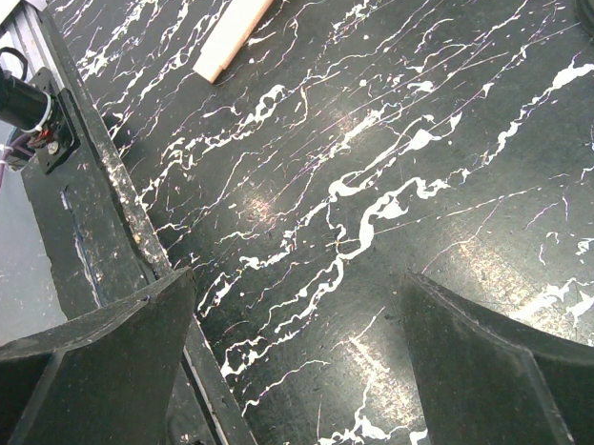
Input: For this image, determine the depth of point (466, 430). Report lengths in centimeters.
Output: Somewhere near 8.9 centimeters.
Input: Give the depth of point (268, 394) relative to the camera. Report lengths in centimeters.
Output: Around 29.9 centimeters.
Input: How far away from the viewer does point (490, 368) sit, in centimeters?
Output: 7.8 centimeters or so.
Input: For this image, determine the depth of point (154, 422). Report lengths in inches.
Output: About 4.3 inches.
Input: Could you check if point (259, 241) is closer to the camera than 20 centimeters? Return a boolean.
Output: false
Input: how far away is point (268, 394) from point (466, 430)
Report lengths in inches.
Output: ~9.3 inches
